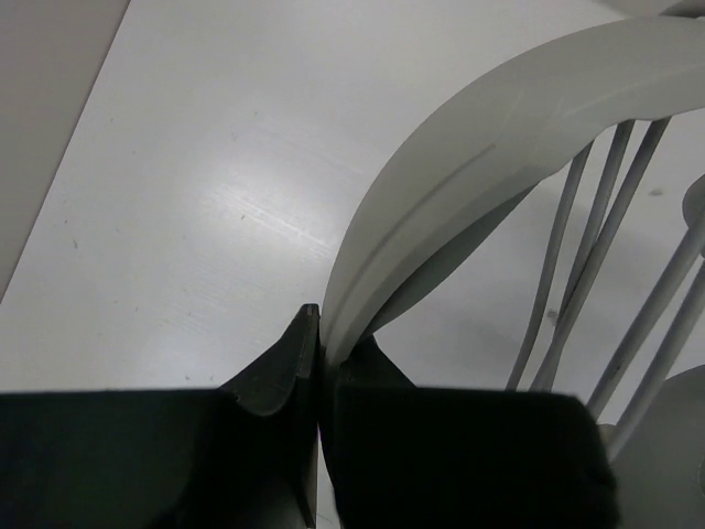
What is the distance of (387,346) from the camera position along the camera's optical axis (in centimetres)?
45.8

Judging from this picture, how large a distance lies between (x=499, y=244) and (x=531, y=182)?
1.291ft

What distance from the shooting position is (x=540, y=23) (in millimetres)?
437

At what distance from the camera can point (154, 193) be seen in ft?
1.474

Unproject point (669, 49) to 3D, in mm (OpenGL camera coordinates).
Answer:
(54, 37, -73)

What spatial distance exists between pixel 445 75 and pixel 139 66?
0.315 m

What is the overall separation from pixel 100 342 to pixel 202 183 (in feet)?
0.662

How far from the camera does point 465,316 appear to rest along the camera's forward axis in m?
0.455

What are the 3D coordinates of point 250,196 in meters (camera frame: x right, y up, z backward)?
(-0.106, 0.075, -0.449)

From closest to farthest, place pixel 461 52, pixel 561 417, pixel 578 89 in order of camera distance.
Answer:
pixel 561 417, pixel 578 89, pixel 461 52

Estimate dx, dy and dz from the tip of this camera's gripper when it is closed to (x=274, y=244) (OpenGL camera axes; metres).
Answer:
(-0.075, 0.042, -0.303)

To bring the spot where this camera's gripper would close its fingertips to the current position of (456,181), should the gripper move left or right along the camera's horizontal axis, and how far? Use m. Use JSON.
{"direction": "right", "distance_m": 0.025}

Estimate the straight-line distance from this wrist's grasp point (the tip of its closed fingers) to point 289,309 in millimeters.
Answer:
313

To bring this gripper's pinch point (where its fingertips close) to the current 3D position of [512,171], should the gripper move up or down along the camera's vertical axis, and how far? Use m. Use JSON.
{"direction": "up", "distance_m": 0.034}

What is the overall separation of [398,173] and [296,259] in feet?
1.190

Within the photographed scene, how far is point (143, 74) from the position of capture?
442mm

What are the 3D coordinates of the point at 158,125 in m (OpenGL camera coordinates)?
(-0.201, 0.149, -0.445)

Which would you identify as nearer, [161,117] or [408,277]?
[408,277]

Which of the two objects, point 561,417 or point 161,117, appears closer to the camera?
point 561,417

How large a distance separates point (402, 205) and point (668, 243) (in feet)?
1.589

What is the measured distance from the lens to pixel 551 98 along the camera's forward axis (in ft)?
0.249

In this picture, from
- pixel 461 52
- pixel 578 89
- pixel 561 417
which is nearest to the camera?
pixel 561 417

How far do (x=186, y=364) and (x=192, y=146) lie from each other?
230mm

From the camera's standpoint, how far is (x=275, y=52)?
0.441 metres

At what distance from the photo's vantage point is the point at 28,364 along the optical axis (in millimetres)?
461

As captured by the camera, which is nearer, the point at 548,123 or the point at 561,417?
the point at 561,417

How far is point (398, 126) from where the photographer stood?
44.5cm
